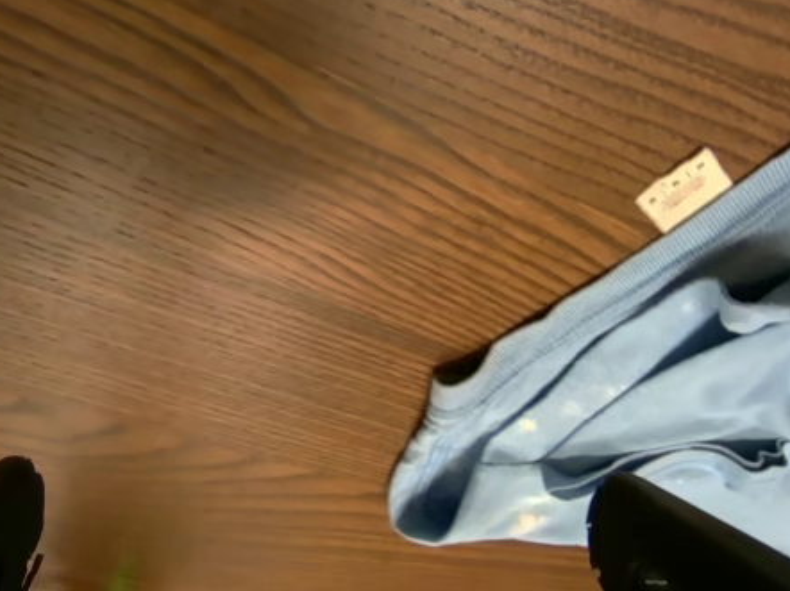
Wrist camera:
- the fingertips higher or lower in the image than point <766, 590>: higher
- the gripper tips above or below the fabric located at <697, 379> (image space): below
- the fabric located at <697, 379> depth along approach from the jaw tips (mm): 125
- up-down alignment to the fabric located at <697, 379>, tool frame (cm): 6.7 down
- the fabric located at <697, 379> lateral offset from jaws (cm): 15.6 to the right
